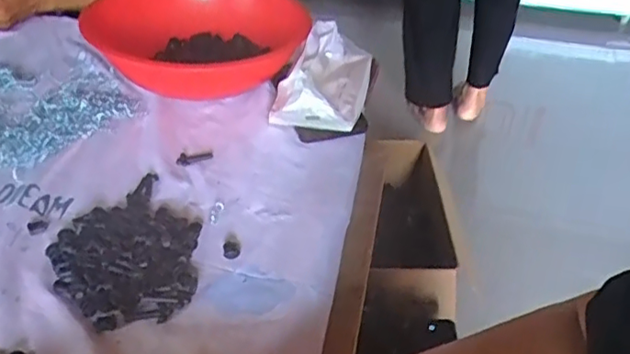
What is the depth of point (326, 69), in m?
0.622
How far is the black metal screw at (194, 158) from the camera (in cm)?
58.8
